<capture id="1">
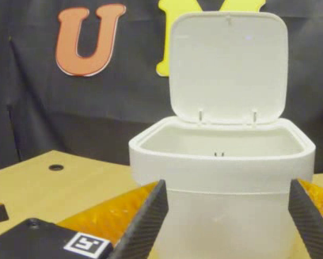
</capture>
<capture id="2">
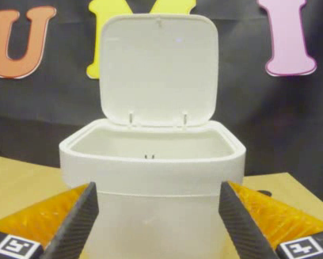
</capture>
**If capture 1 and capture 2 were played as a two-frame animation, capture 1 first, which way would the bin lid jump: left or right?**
left

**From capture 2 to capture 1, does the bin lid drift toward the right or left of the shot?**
right

